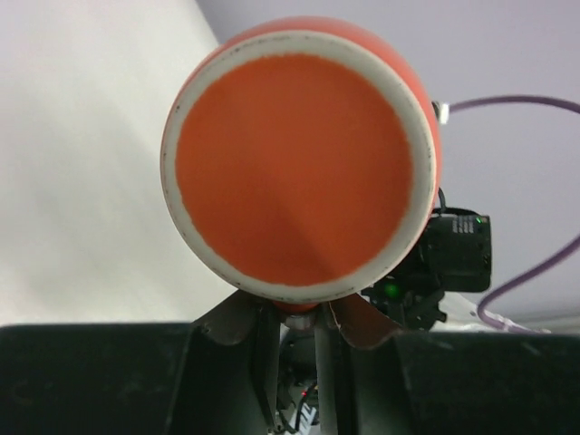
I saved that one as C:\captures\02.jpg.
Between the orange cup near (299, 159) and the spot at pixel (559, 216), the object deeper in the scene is the spot at pixel (559, 216).
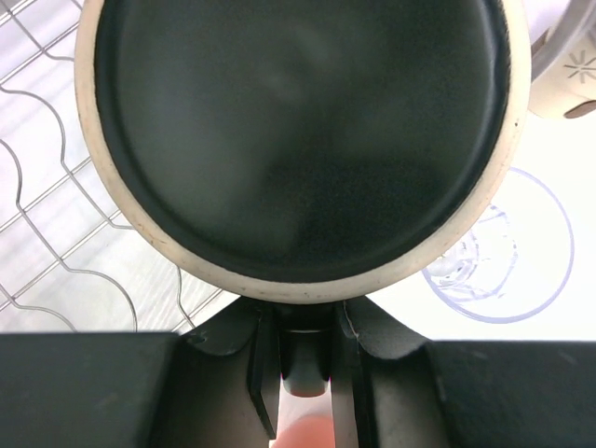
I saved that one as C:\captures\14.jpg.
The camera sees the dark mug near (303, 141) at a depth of 8.3 centimeters.
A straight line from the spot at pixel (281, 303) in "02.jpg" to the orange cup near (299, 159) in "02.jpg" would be 4.2 centimeters long.
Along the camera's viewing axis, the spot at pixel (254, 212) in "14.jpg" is 8.4 centimeters out.
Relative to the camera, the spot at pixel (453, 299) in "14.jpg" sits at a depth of 27.1 centimeters.
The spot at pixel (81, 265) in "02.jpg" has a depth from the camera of 32.0 centimeters.
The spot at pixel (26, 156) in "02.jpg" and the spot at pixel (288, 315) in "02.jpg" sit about 32.5 centimeters from each other.
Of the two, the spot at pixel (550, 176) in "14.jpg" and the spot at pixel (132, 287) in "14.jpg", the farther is the spot at pixel (550, 176) in "14.jpg".
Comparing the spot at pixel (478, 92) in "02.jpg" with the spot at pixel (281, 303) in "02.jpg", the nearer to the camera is the spot at pixel (281, 303) in "02.jpg".
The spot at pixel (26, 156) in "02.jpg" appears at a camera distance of 30.9 centimeters.
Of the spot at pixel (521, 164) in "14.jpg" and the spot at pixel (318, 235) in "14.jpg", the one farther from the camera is the spot at pixel (521, 164) in "14.jpg".
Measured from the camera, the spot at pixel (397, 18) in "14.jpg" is 8.1 centimeters away.
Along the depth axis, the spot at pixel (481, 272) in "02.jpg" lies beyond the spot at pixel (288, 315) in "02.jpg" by 20.5 centimeters.
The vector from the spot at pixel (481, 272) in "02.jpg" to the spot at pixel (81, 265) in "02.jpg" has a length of 35.7 centimeters.
